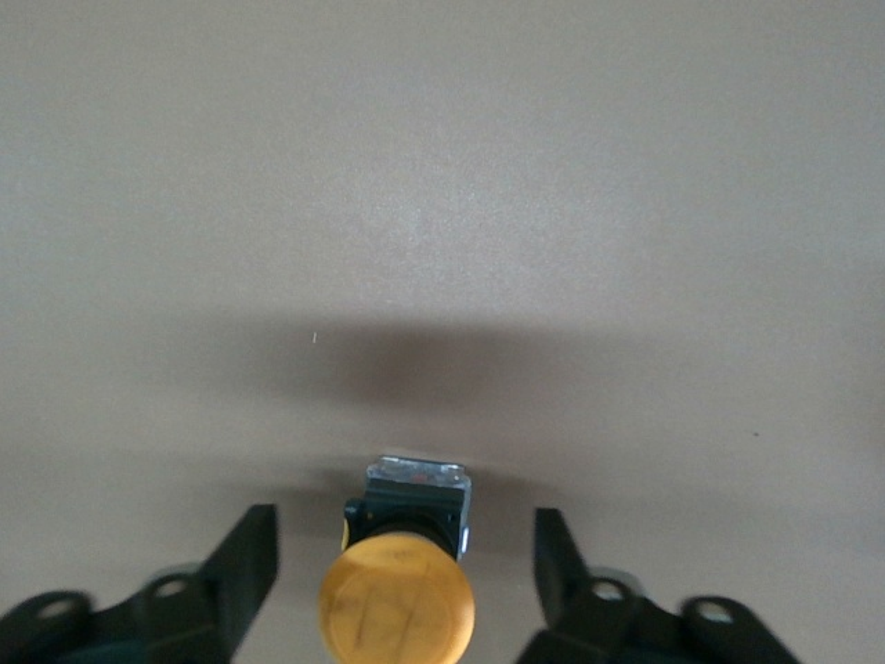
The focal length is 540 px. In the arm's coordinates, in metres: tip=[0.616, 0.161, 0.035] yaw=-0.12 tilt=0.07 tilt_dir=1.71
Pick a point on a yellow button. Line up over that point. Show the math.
Yellow button: at (397, 594)
Where the gripper would land: (410, 528)
Offset right in the picture ≈ 0.000 m
Offset up in the picture ≈ -0.001 m
Picture right, in the arm's axes = (cos(yaw), sin(yaw)) = (cos(-0.12), sin(-0.12)) = (0.993, -0.120)
Picture up, in the arm's axes = (-sin(yaw), cos(yaw)) = (0.120, 0.993)
Move = offset right × picture right + offset up × picture up = 0.000 × (0.993, -0.120) + (-0.001) × (0.120, 0.993) = (0.000, -0.001) m
Goal = tip + move = (0.616, 0.161) + (0.000, -0.001) = (0.616, 0.160) m
Distance to move = √(0.000² + (-0.001)²) = 0.001 m
Already lined up (within 0.02 m)? 0.001 < 0.02, so yes
